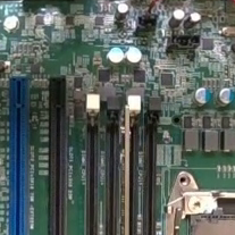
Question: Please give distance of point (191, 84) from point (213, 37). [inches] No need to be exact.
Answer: 1

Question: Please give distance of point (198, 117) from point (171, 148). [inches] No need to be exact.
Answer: 1

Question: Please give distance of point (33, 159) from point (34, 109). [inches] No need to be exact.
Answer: 1

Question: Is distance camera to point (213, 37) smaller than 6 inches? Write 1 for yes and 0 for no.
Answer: 0

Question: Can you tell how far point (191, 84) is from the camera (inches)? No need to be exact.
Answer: 10

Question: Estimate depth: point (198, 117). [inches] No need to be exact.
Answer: 10

